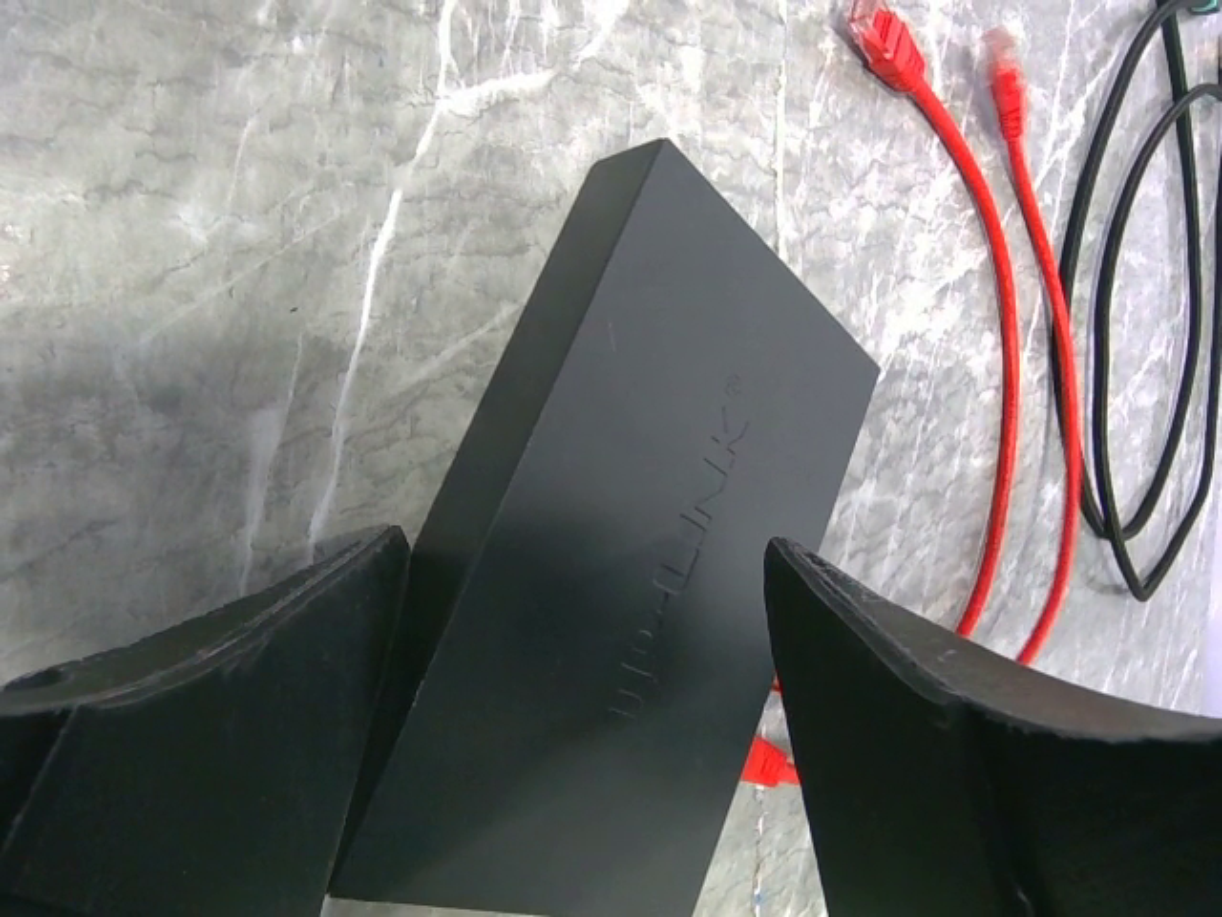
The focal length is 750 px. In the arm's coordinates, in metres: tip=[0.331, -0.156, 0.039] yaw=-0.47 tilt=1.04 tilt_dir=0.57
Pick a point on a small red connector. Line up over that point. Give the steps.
Small red connector: at (1007, 90)
Going straight down, the gripper lands at: (570, 550)
Error right in the picture: about 0.227 m
Error up in the picture: about 0.163 m
Picture right, in the arm's axes = (cos(yaw), sin(yaw)) = (cos(-0.47), sin(-0.47)) = (0.892, -0.453)
Picture up, in the arm's axes = (-sin(yaw), cos(yaw)) = (0.453, 0.892)
Move = error right * picture right + error up * picture up = 0.227 * (0.892, -0.453) + 0.163 * (0.453, 0.892) = (0.276, 0.043) m
New position = tip + move = (0.331, -0.156) + (0.276, 0.043) = (0.607, -0.113) m
Distance to move = sqrt(0.276^2 + 0.043^2) = 0.279 m
Lined up before the move (within 0.02 m)? 0.279 >= 0.02, so no
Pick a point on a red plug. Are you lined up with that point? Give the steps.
Red plug: at (881, 33)
Going straight down, the gripper lands at: (570, 550)
Error right in the picture: about 0.132 m
Error up in the picture: about 0.153 m
Picture right, in the arm's axes = (cos(yaw), sin(yaw)) = (cos(-0.47), sin(-0.47)) = (0.892, -0.453)
Picture up, in the arm's axes = (-sin(yaw), cos(yaw)) = (0.453, 0.892)
Move = error right * picture right + error up * picture up = 0.132 * (0.892, -0.453) + 0.153 * (0.453, 0.892) = (0.187, 0.077) m
New position = tip + move = (0.331, -0.156) + (0.187, 0.077) = (0.518, -0.079) m
Distance to move = sqrt(0.187^2 + 0.077^2) = 0.202 m
Lined up (within 0.02 m)? 0.202 >= 0.02, so no
